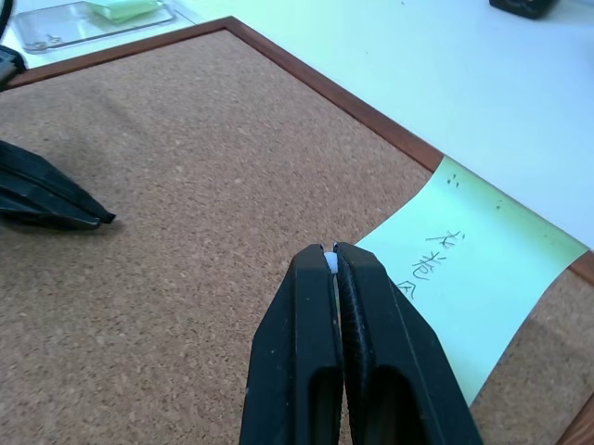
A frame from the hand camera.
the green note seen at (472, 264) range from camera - 175 mm
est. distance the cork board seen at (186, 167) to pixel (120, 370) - 117 mm
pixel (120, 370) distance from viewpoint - 138 mm
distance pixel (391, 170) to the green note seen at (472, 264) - 73 mm
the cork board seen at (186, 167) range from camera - 212 mm
